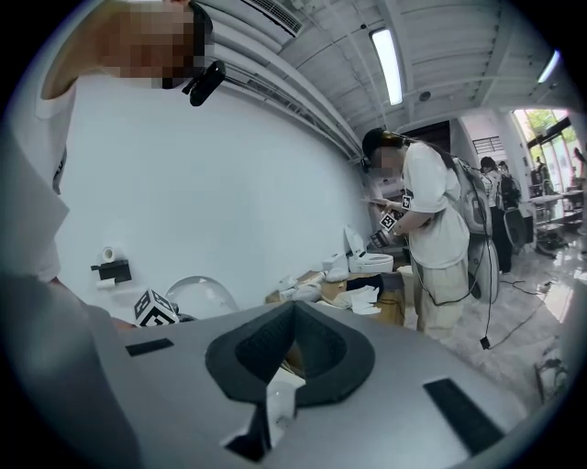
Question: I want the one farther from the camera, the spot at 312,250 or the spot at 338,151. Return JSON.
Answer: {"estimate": "spot at 338,151"}

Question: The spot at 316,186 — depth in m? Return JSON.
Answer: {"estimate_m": 1.75}

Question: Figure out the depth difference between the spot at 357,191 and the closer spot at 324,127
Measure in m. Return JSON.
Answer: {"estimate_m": 1.34}

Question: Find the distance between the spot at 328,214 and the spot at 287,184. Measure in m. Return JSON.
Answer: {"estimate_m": 0.80}

